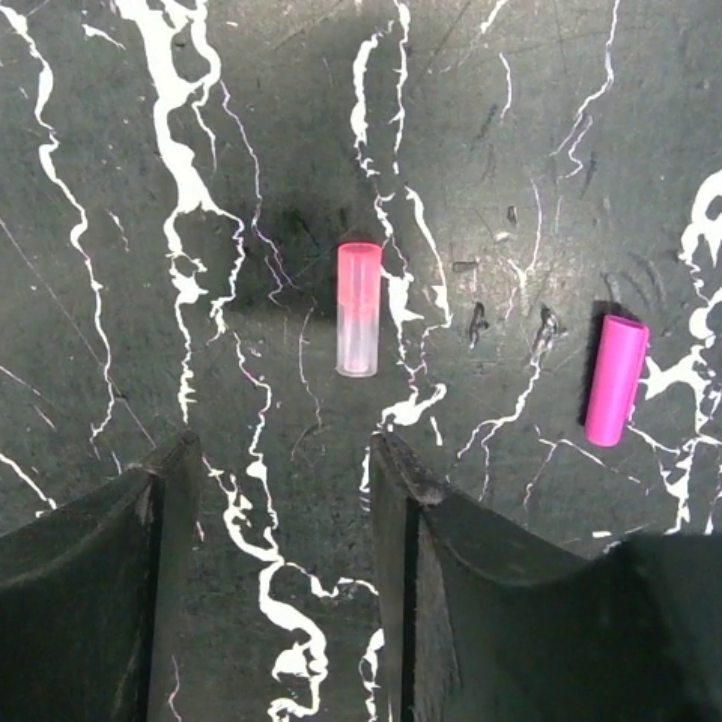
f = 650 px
Q: Sideways distance, fingertips to the magenta pen cap at <355, 254> in centimetres?
A: 2.0 cm right
Q: How far forward, along the gripper's axis, is the magenta pen cap at <355, 254> from the tips of the jaws in centimetres?
A: approximately 6.1 cm
